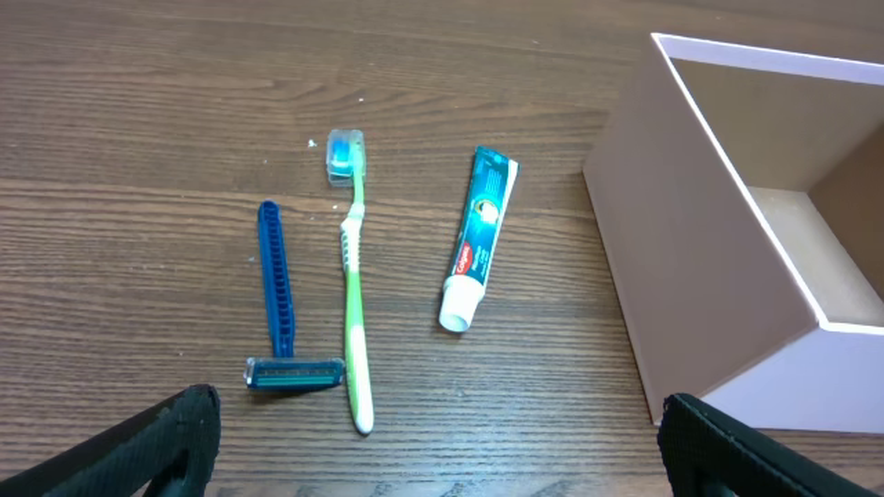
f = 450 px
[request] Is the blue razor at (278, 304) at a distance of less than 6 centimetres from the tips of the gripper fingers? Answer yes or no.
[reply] no
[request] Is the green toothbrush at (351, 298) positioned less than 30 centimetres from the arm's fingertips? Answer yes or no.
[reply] yes
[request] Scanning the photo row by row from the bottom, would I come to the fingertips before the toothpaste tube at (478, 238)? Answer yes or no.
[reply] yes
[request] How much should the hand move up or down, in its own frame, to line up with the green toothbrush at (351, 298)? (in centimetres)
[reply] 5.1 down
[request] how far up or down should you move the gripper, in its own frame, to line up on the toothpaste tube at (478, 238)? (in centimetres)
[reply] 3.1 down
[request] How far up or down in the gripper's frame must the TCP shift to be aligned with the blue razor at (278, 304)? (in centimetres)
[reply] 4.7 down
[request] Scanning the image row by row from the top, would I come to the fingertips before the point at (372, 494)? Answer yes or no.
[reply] yes
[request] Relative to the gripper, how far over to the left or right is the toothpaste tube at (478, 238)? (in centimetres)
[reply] 1.9 right
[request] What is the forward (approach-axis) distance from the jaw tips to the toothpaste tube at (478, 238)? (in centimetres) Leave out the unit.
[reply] 15.5
